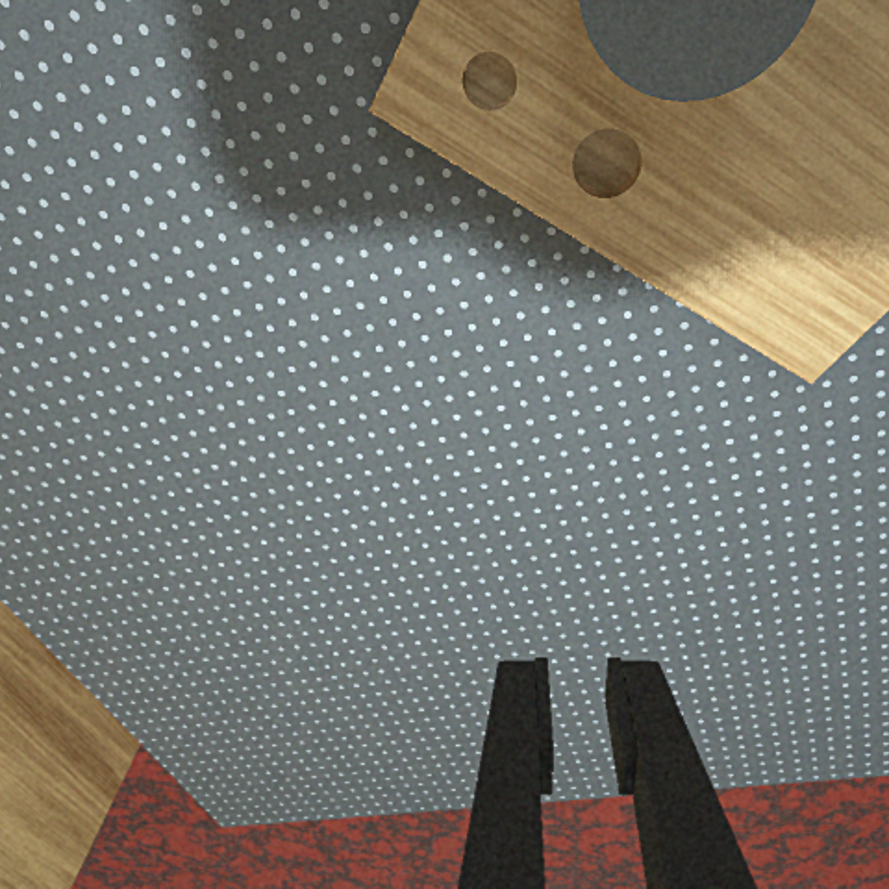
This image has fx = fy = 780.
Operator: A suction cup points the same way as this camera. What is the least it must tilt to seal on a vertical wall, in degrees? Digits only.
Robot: 52
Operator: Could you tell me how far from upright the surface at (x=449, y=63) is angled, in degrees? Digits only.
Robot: 90
